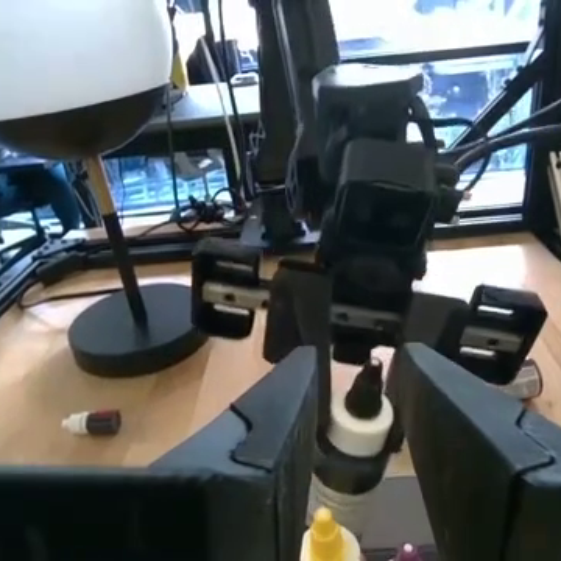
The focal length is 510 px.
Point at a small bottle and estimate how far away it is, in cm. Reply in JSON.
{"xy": [351, 462], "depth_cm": 21.0}
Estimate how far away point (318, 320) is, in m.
0.25
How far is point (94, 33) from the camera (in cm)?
37.4
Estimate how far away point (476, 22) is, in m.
3.00
